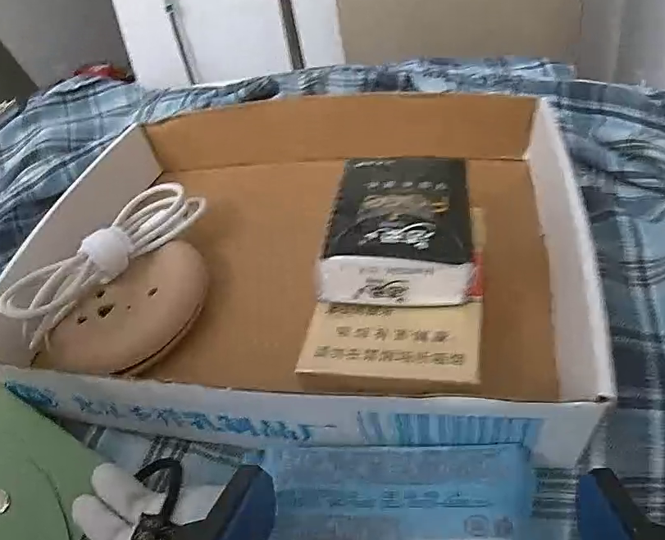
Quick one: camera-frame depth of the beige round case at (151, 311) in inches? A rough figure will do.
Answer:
8 inches.
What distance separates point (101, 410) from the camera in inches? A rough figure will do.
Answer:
6 inches.
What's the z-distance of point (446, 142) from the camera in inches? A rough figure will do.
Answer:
10 inches.
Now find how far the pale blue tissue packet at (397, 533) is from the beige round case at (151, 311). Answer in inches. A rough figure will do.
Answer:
5 inches.
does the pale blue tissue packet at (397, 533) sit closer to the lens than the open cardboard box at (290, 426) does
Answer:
Yes.
